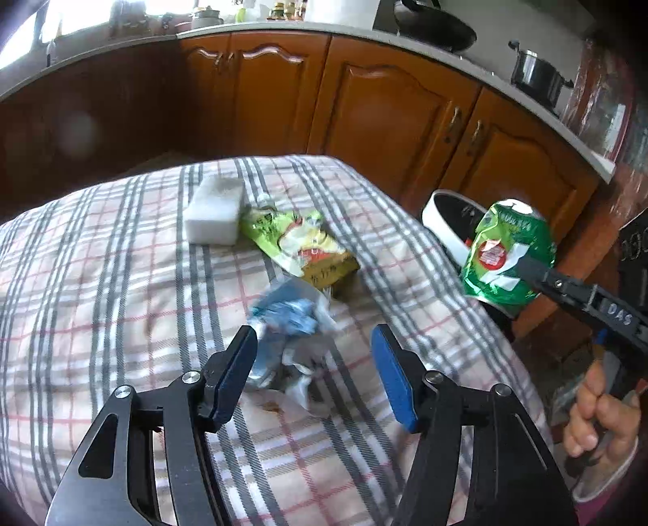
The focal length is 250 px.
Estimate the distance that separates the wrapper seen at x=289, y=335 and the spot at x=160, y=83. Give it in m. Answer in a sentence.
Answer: They're about 1.448 m apart.
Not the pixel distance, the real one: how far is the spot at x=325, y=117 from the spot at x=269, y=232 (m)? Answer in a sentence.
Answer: I get 0.683 m.
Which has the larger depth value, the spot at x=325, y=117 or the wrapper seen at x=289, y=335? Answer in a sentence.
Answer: The spot at x=325, y=117 is the more distant one.
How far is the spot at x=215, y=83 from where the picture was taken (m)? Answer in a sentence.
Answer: Its depth is about 0.818 m.
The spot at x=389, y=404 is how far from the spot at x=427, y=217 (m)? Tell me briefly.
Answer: Around 0.243 m, point to point.
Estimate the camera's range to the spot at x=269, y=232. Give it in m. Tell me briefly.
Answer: About 0.213 m.
